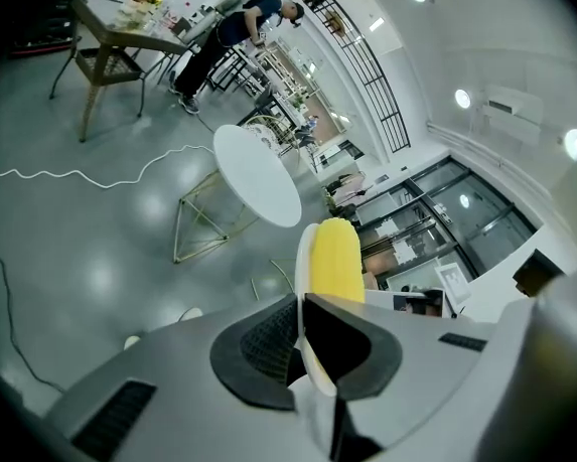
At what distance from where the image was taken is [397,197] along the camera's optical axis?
13.601ft

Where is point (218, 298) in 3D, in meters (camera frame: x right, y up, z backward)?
(-0.429, -0.413, -0.856)

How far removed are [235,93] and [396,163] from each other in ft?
17.756

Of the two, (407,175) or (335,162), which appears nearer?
(407,175)

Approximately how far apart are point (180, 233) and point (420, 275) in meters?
4.247

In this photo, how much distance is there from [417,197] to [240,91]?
18.691 feet

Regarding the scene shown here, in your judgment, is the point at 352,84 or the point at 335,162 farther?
the point at 335,162

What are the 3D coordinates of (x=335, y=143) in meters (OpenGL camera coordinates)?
(1.879, 3.516, -5.368)

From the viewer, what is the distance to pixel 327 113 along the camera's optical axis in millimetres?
4692

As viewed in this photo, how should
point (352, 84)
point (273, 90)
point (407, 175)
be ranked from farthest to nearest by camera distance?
point (407, 175) > point (352, 84) > point (273, 90)

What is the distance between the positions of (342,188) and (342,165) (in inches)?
40.47

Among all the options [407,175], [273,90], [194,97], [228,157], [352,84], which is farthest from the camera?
[407,175]

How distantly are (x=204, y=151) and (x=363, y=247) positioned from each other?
14.077 feet

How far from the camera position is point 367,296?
6.40 inches

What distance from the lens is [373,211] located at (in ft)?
14.693

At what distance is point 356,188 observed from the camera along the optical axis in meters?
4.609

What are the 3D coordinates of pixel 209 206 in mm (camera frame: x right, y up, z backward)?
(-600, 178, -1088)

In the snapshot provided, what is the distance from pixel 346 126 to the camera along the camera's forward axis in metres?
4.868

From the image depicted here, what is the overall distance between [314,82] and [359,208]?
15.851 ft

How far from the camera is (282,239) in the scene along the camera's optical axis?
5.864 feet

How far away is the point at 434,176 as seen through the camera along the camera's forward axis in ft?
11.376

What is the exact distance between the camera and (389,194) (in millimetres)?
4351

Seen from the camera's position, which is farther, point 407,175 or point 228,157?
point 407,175
